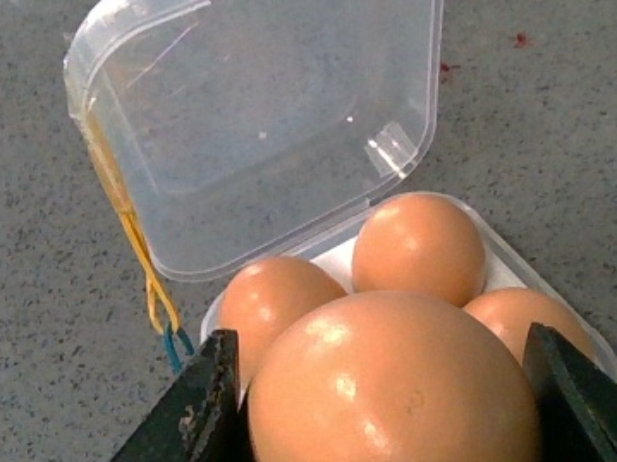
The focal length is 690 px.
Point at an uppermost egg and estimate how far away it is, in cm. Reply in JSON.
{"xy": [421, 246], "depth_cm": 20.4}
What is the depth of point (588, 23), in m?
0.37
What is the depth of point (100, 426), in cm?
23.9
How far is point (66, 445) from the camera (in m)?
0.23
